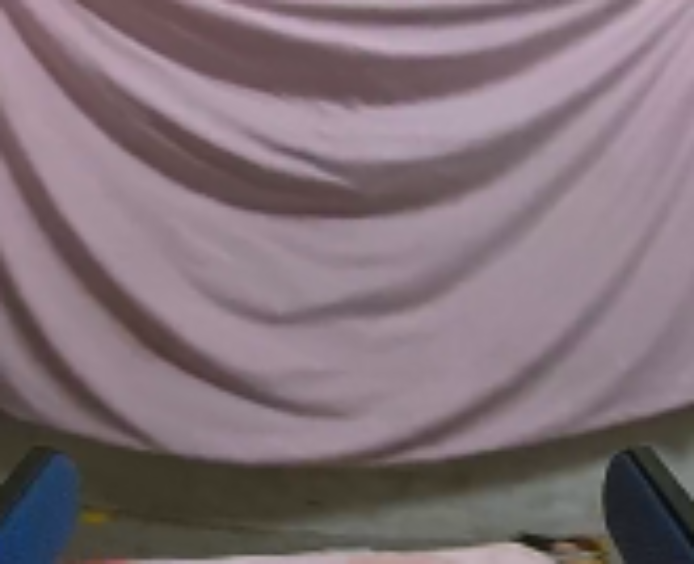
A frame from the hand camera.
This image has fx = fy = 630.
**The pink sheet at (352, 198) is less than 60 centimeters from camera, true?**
Nope

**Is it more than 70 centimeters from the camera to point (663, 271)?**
Yep

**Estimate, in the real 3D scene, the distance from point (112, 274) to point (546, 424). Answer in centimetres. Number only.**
84.9

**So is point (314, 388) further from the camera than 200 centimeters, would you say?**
Nope

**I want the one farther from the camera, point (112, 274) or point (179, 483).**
point (179, 483)

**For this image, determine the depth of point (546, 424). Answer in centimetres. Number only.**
114.6

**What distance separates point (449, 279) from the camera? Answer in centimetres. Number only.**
111.9

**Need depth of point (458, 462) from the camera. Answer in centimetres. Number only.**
124.3

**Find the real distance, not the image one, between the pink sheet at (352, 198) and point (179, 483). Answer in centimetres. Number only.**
68.0

